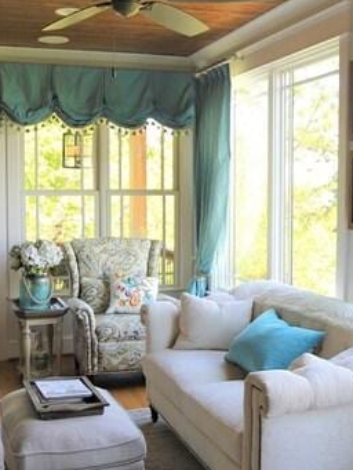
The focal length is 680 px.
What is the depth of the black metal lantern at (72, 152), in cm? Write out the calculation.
Opposite edges: (72, 129), (72, 170)
Actual size ≈ 36.5 cm
Size in the image = 170 - 129 = 41 px
Distance = focal length * actual size / size in the image = 680 * 36.5 / 41 = 605.4 cm
